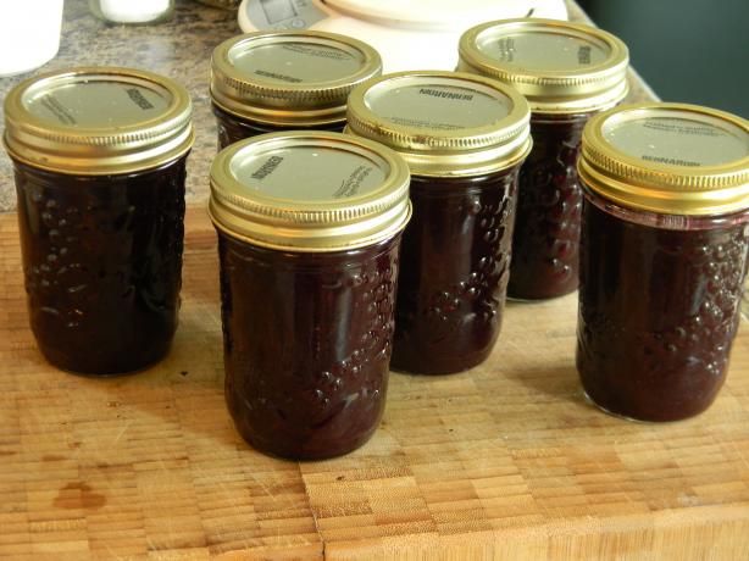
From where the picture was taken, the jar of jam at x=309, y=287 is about 0.71 metres away.
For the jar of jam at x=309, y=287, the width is 0.06 metres.
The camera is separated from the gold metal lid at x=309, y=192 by 0.72 metres.
